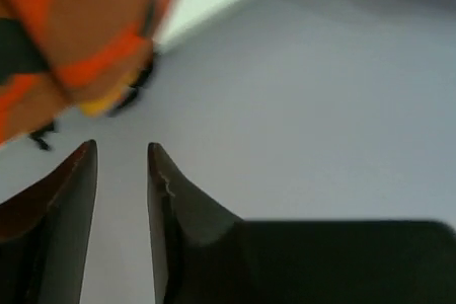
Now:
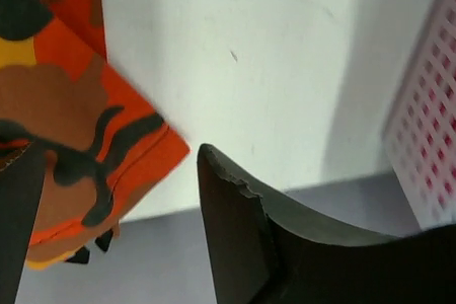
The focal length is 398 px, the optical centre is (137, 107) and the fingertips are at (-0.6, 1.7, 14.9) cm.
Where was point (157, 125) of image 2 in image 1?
out of view
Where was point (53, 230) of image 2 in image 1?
[107, 51]
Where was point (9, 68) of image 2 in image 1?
out of view
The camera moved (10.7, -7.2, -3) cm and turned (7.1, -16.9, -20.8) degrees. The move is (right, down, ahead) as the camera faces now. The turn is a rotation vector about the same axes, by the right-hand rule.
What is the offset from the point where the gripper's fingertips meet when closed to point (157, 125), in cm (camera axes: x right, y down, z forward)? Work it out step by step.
Same point in image 1: out of view, so can't triangulate
Depth by eye: about 24.3 cm
Right of the camera = (x - centre x) * depth / focal length = (157 - 137) * 24.3 / 398 = 1.2 cm
Down from the camera = (y - centre y) * depth / focal length = (125 - 107) * 24.3 / 398 = 1.1 cm
Offset = (right, down, depth) - fingertips = (1.2, 1.1, 24.3) - (-0.6, 1.7, 14.9) = (1.8, -0.6, 9.4) cm
Would closing now pinch that exact spot? no
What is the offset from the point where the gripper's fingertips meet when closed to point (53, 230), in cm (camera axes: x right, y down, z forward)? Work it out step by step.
Same point in image 1: (107, 51)
Lens distortion: small
Without the rotation = (107, 51) rotated by (-7.1, 16.9, 20.8) degrees = (237, 114)
Shift in x = 237 - 53 = 184 px
Pixels from centre = 237 - 137 = 100 px
Depth = (focal length * move right - pixels from centre * move ahead) / shift = (398 * 10.7 - 100 * (-3)) / 184 = (4258.6 - (-300)) / 184 = 4558.6 / 184 = 24.8 cm
Right of the camera = (x - centre x) * depth / focal length = (53 - 137) * 24.8 / 398 = -5.2 cm
Down from the camera = (y - centre y) * depth / focal length = (230 - 107) * 24.8 / 398 = 7.7 cm
Offset = (right, down, depth) - fingertips = (-5.2, 7.7, 24.8) - (-0.6, 1.7, 14.9) = (-4.6, 6.0, 9.9) cm
Would closing now pinch that exact spot? no
